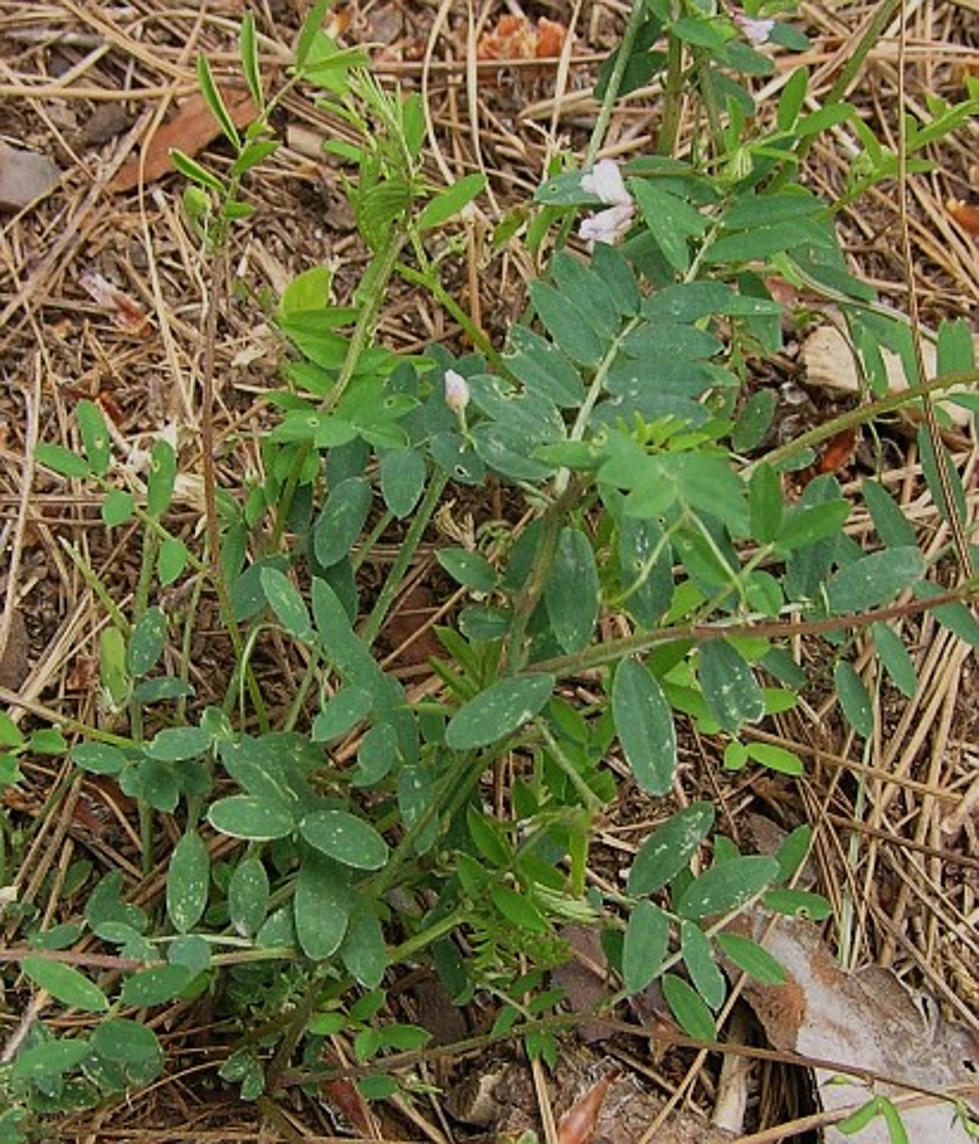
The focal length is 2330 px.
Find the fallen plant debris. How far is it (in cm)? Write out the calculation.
Position in the image: (182, 139)
Edge pixels: (108, 189), (248, 94)
Apparent span = √((248 - 108)² + (189 - 94)²) = 169 px
Actual span ≈ 2.8 cm
Distance = focal length × actual span / apparent span = 2330 × 2.8 / 169 = 38.6 cm
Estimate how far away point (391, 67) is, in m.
0.40
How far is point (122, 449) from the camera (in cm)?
36.0
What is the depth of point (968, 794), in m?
0.36
